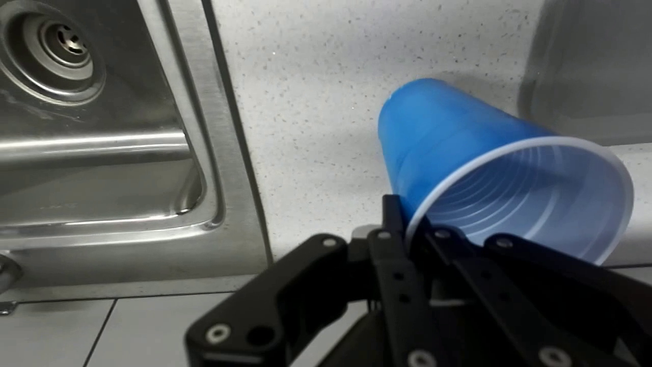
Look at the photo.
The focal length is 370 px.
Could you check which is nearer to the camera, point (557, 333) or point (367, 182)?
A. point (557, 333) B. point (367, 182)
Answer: A
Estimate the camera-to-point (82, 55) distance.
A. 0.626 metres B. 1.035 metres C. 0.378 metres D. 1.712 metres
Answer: C
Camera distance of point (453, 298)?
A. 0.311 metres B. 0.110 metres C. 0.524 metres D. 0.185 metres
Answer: B
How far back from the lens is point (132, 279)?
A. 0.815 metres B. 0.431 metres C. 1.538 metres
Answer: B
